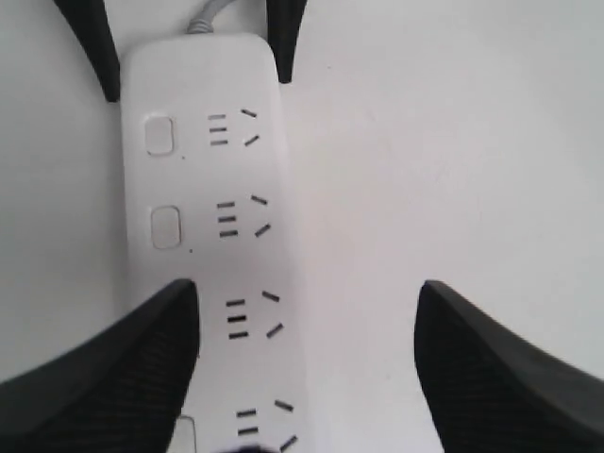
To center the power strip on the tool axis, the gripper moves 1.6 inches to the left and 0.1 inches up.
